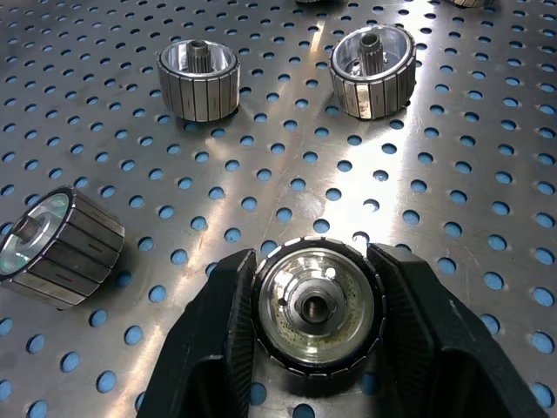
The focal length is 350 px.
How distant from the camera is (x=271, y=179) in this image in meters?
0.142

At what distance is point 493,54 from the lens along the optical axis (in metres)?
0.176

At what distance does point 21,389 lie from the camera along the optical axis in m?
0.106

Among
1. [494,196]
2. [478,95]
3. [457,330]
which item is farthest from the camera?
[478,95]

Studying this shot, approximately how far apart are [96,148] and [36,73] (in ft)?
0.258

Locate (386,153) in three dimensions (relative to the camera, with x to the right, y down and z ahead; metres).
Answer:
(0.046, -0.025, 0.146)

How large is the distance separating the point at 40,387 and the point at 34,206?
0.191 ft

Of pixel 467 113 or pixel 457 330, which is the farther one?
pixel 467 113

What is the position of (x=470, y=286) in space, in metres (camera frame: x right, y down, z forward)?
(0.063, 0.025, 0.113)

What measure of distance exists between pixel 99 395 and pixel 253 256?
63 mm

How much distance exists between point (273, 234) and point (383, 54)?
0.097 metres

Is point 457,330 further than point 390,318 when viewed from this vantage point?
No

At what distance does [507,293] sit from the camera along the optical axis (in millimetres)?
111

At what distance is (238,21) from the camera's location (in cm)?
20.7

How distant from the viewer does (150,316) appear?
0.115 meters

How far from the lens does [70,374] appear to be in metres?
0.107

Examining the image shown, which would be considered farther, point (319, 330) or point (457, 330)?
point (319, 330)

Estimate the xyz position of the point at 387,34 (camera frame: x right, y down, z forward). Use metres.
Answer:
(0.048, -0.078, 0.150)

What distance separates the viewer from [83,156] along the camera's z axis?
0.156 meters

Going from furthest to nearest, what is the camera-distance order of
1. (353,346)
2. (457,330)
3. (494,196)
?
(494,196) > (353,346) > (457,330)

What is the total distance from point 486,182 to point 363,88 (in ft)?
0.206

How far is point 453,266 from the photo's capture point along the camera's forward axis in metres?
0.117

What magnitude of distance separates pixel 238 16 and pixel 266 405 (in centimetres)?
21.0
